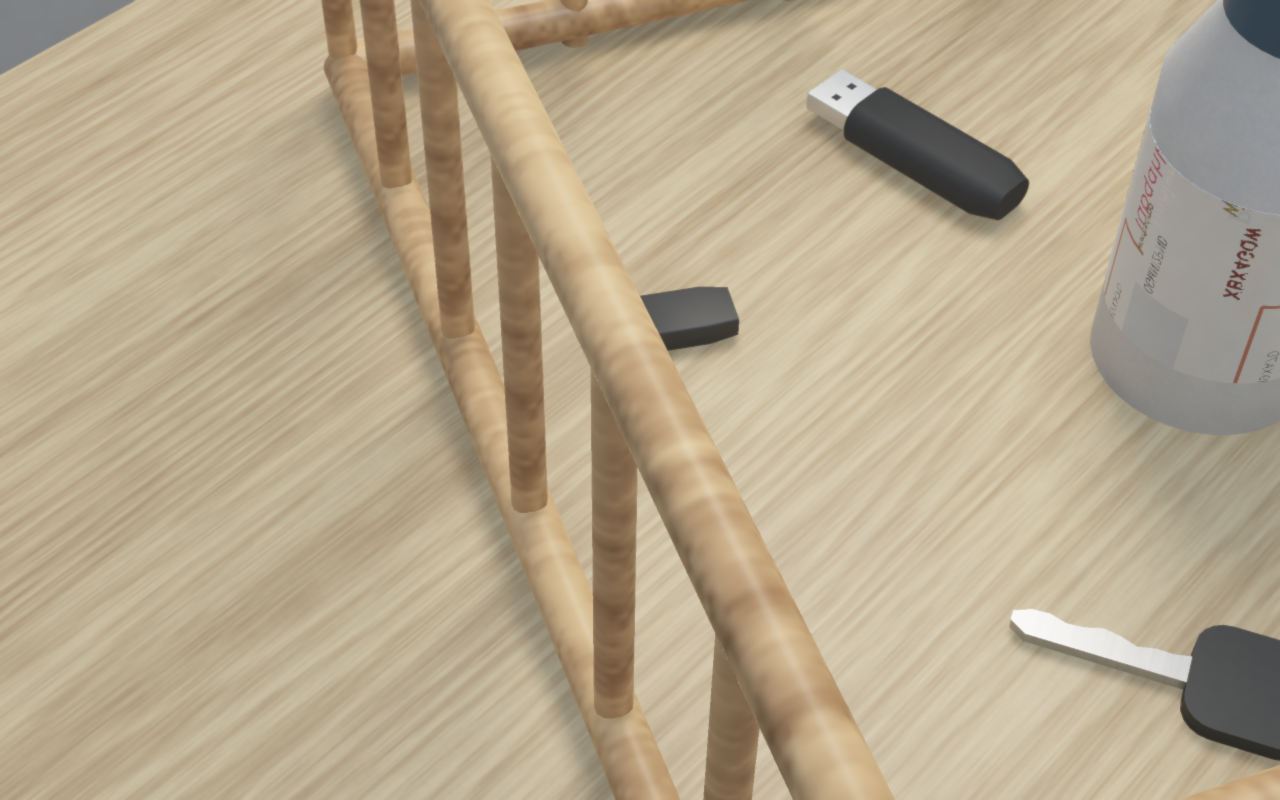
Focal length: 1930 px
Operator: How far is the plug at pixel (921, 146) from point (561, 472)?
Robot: 0.112 meters
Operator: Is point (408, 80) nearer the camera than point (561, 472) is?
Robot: no
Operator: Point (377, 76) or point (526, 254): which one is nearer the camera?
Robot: point (526, 254)
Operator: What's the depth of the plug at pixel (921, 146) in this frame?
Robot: 0.413 meters
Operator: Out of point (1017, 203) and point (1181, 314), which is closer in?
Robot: point (1181, 314)
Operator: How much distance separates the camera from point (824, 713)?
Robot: 0.208 meters
